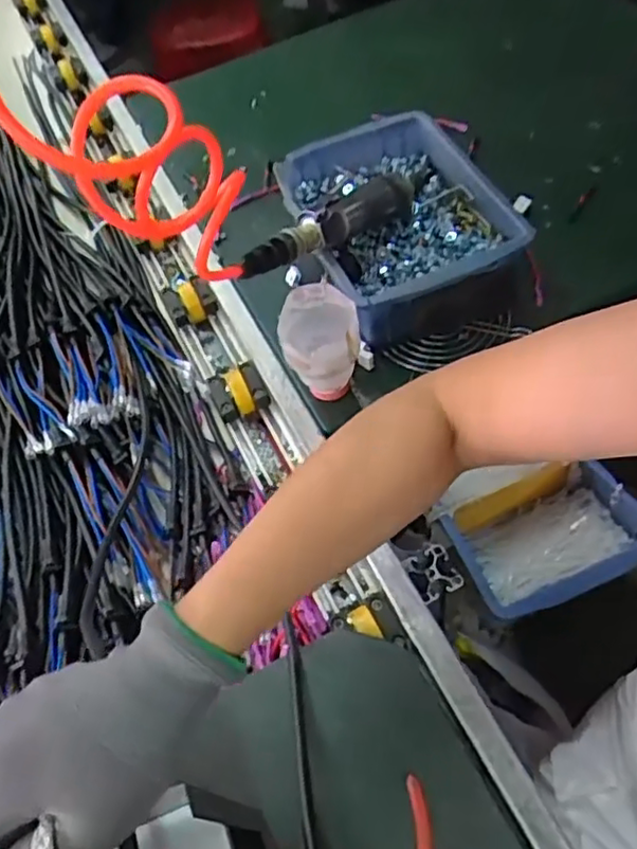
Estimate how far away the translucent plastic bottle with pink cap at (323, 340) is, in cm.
60.1
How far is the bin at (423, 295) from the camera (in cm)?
69.1
